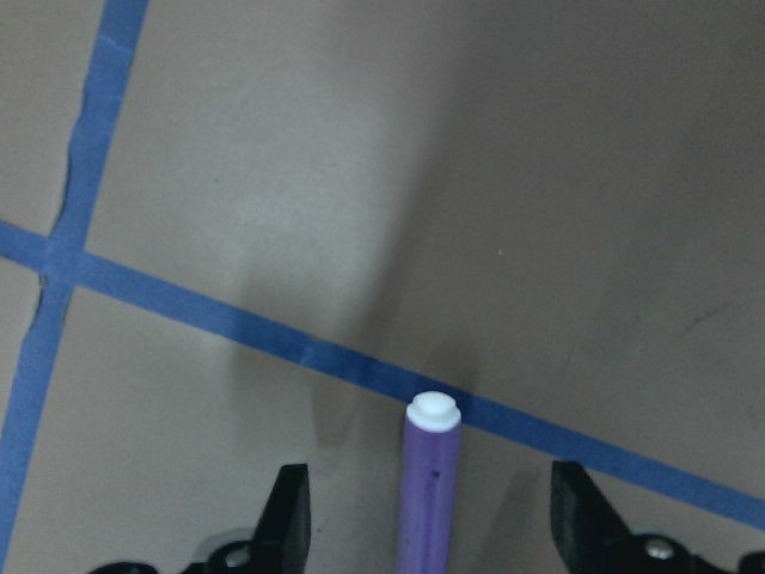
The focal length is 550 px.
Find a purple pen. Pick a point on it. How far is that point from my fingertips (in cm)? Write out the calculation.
Where the fingertips would meet: at (428, 488), depth ≈ 16.0 cm
Purple pen: at (432, 427), depth ≈ 15.2 cm
Forward = object depth - fingertip depth = 15.2 - 16.0 = -0.8 cm
Right of the fingertips ≈ 0.0 cm
Down from the fingertips ≈ -2.0 cm
Distance = √(forward² + right² + down²) = √((-0.8)² + 0.0² + (-2.0)²) = 2.2 cm
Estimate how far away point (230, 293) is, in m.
0.154
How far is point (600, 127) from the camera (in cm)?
14.3
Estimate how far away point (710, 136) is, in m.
0.144
